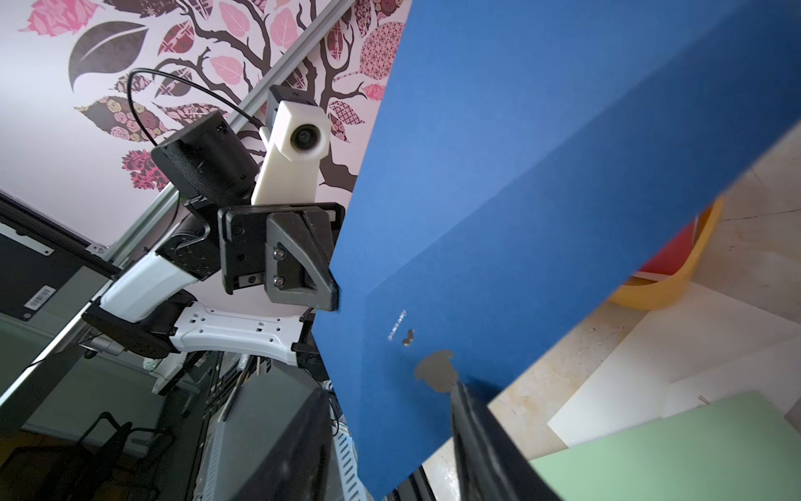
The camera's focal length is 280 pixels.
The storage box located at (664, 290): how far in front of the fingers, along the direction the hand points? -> Roughly 17.4 centimetres
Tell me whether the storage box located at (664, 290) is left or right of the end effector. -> Right
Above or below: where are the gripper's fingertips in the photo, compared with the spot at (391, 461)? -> Above
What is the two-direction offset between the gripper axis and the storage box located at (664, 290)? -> Right: 27.7 centimetres, down: 8.2 centimetres
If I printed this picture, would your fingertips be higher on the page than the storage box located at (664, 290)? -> No
